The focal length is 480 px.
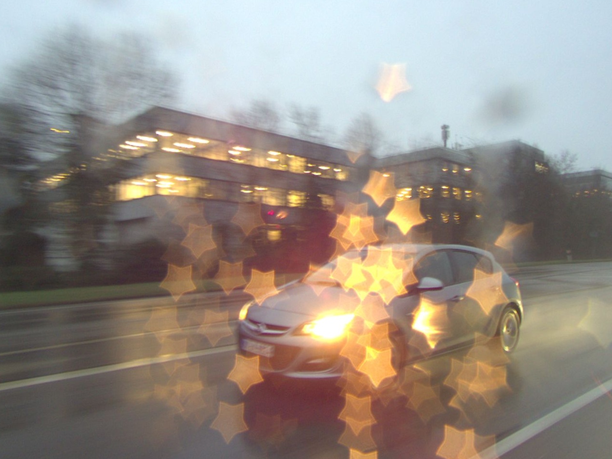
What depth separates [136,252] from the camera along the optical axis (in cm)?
2022

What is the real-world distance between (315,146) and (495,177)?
58.0 feet

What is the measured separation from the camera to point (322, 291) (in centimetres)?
535

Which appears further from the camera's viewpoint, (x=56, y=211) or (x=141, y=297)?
(x=56, y=211)

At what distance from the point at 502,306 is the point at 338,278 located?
230 centimetres

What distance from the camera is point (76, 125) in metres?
17.4

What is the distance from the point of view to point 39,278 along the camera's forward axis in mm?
16752

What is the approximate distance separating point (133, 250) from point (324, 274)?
16.0 m

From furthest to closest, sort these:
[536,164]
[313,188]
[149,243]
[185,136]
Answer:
[536,164] > [313,188] > [185,136] > [149,243]

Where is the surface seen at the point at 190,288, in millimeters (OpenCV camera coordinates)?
(-3601, 1761, 14674)

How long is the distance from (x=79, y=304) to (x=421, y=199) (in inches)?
1008

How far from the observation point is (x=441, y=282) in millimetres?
5380

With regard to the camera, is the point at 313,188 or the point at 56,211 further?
the point at 313,188

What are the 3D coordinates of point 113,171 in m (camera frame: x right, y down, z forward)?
(-8.63, -2.52, 21.09)

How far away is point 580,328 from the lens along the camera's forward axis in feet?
26.9

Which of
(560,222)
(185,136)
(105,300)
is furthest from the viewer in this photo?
(560,222)

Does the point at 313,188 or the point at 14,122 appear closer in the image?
the point at 14,122

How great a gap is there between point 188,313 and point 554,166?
46.3 m

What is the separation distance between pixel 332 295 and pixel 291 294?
1.78 feet

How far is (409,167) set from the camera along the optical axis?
3330 centimetres

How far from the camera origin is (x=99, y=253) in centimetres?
1922

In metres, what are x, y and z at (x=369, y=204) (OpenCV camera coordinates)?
(4.64, -1.77, 35.09)

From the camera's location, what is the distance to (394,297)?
16.3 ft
